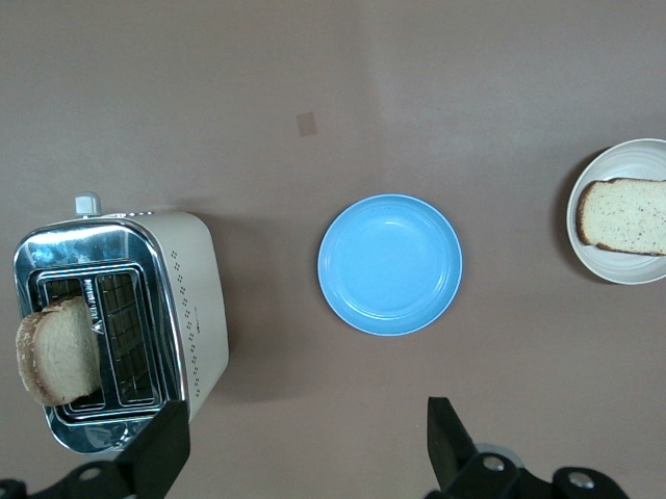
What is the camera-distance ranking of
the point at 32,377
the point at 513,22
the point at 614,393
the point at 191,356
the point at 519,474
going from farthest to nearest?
1. the point at 614,393
2. the point at 513,22
3. the point at 191,356
4. the point at 32,377
5. the point at 519,474

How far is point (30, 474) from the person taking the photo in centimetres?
62.5

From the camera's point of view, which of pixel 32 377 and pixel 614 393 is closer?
pixel 32 377

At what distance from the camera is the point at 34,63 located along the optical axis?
540mm

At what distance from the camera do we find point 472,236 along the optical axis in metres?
0.575

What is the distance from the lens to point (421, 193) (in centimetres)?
56.6

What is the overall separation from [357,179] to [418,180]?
0.086m

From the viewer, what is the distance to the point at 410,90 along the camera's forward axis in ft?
1.795

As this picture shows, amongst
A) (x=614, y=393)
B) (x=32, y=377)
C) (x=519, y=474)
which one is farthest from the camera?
(x=614, y=393)

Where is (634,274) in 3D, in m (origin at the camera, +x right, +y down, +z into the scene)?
(0.423, 0.030, 0.567)

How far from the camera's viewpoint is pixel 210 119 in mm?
551

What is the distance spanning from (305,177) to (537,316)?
15.54 inches

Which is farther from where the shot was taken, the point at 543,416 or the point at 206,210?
the point at 543,416

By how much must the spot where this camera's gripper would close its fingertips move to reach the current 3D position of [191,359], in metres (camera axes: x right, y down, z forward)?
(-0.148, 0.054, 0.278)

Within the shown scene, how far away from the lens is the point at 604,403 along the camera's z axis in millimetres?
610

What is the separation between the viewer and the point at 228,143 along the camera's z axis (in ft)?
1.823

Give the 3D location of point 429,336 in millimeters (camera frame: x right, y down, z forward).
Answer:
(137, 122, 595)

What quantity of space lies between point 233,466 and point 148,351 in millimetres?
316

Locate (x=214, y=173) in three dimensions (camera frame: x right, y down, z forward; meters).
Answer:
(-0.169, -0.113, 0.561)

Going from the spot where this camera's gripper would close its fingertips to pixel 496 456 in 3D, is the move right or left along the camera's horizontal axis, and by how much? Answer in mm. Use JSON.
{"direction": "right", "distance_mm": 54}

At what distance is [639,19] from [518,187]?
26.6 cm

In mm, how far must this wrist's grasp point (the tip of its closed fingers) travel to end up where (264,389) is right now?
474

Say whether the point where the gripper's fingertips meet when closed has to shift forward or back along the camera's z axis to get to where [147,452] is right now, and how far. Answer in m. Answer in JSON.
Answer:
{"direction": "back", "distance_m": 0.047}

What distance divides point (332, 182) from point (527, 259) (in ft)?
0.987

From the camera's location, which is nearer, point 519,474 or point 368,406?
point 519,474

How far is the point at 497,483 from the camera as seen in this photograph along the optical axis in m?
0.096

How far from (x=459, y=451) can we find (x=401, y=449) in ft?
1.861
